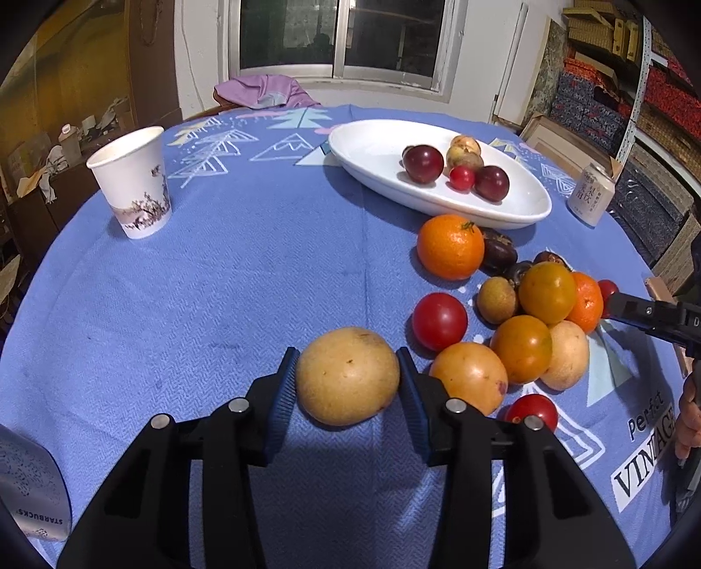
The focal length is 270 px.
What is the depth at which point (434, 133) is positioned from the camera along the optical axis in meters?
0.333

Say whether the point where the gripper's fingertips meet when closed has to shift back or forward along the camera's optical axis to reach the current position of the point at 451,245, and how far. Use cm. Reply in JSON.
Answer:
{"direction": "forward", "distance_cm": 2.2}

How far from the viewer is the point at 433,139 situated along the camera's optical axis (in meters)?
0.332

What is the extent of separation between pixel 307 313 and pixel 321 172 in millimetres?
176

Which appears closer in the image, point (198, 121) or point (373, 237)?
point (373, 237)

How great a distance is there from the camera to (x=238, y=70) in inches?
38.11

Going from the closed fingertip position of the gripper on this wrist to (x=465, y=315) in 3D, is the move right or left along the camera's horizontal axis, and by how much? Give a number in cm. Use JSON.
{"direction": "right", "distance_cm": 6.2}

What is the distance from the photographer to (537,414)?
0.092 m

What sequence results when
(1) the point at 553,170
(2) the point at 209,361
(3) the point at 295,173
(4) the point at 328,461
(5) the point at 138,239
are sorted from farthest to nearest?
(1) the point at 553,170
(3) the point at 295,173
(5) the point at 138,239
(2) the point at 209,361
(4) the point at 328,461

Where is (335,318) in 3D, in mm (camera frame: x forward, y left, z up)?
(150, 6, -17)

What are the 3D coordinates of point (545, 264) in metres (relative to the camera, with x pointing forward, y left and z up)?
(0.126, -0.116, 0.014)

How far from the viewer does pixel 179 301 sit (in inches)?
5.78

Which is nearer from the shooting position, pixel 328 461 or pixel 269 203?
pixel 328 461

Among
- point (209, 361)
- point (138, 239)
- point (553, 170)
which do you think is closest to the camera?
point (209, 361)

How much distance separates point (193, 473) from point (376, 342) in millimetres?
105

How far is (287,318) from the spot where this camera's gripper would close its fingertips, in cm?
4.1

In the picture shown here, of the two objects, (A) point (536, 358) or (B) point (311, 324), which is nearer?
(A) point (536, 358)

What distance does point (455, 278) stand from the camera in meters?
0.163

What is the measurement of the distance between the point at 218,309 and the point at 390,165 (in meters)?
0.232

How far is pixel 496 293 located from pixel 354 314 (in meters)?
0.087

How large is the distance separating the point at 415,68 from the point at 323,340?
1.585m

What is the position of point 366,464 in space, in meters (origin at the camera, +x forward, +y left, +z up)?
(0.101, -0.009, -0.078)

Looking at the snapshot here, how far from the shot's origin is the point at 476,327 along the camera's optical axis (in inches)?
6.02

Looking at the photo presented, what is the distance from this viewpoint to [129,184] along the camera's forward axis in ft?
0.478

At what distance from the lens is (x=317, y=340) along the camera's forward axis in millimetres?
113

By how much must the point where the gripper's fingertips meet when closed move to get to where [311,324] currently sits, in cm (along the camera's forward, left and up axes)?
(1.6, 1.9, 1.5)

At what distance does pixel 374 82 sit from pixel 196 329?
1.446m
